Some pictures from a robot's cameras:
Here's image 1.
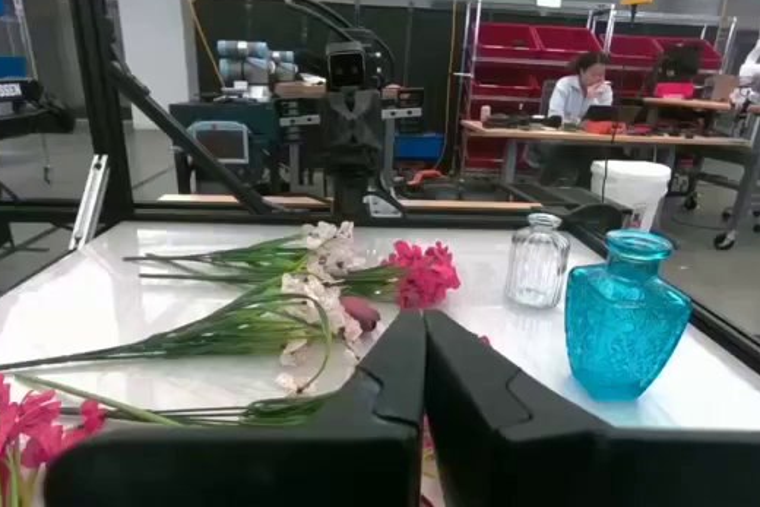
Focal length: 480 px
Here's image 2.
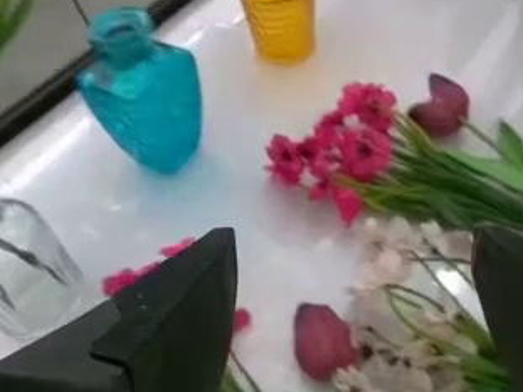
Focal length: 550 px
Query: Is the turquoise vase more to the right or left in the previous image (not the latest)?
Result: right
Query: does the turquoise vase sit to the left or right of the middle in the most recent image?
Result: left
